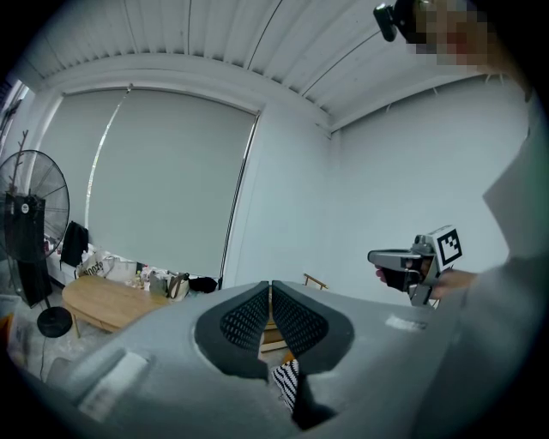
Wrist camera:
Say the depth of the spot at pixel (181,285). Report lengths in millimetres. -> 952mm
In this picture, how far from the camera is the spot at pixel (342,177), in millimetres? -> 1193mm
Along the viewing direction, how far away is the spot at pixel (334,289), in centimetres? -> 108.1cm
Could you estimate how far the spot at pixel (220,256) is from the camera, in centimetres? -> 129.9cm
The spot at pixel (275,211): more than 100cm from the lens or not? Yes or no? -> Yes
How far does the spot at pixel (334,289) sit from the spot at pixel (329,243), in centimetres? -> 45.6cm
